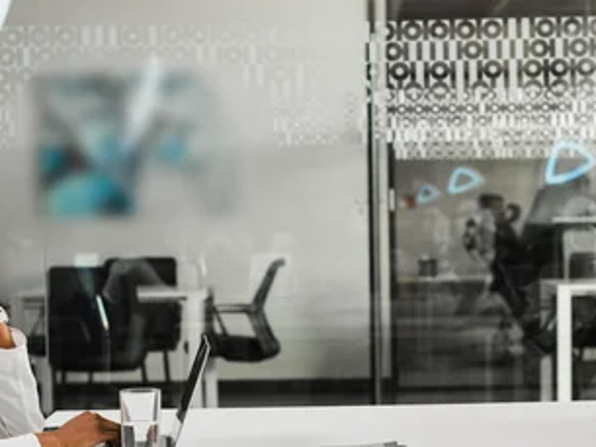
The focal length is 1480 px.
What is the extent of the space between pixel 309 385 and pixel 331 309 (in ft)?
1.01

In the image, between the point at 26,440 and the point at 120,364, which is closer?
the point at 26,440

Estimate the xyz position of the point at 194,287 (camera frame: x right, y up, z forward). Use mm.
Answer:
(-398, -248, 5707)

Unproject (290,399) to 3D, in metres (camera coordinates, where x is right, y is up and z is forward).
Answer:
(-0.03, -0.68, 5.72)

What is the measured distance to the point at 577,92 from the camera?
564 cm

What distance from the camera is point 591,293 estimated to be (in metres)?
5.73

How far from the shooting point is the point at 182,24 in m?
5.65

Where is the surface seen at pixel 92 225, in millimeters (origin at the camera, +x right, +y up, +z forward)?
(-784, -8, 5693)

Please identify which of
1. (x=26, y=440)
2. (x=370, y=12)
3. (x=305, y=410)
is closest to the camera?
(x=26, y=440)

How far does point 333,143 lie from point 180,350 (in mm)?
995

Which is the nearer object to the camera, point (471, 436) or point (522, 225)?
point (471, 436)

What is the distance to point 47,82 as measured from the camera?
5.64 m

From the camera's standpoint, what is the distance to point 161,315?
5.73m

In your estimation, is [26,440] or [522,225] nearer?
[26,440]

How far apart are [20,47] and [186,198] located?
0.84 metres

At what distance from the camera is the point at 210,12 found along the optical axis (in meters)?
5.66

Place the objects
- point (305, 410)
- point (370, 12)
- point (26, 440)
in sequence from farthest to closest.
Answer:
point (370, 12) > point (305, 410) > point (26, 440)

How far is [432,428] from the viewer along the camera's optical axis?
311cm

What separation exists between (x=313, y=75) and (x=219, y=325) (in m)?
1.02

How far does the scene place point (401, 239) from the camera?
222 inches

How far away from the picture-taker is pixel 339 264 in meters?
5.66

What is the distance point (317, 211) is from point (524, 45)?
1014 millimetres

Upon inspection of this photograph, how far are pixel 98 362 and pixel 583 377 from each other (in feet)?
6.19
